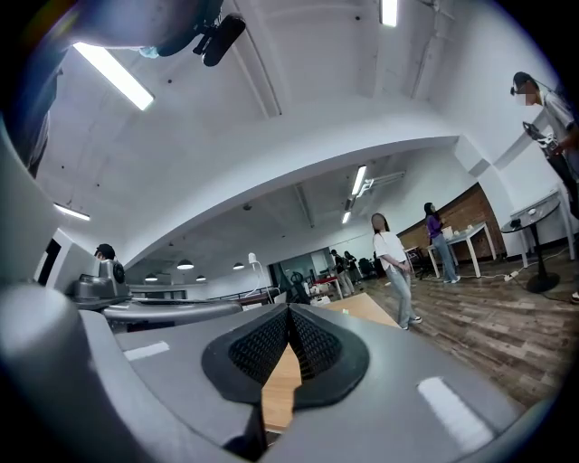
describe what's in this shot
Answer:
A fisheye view past a dark gripper into a large white-walled room with a wood-look floor, where several people are standing around near tables.
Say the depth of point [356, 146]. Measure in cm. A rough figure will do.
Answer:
approx. 129 cm
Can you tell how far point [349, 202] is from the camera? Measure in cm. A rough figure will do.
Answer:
approx. 391 cm
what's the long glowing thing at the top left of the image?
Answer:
a ceiling light
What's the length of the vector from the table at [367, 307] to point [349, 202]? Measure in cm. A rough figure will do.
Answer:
approx. 371 cm
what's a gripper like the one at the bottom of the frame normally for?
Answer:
It's used for grasping and holding objects.
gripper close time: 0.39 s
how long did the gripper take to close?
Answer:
The gripper took 0.39 s to close.
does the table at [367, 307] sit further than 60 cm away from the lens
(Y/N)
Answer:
Y
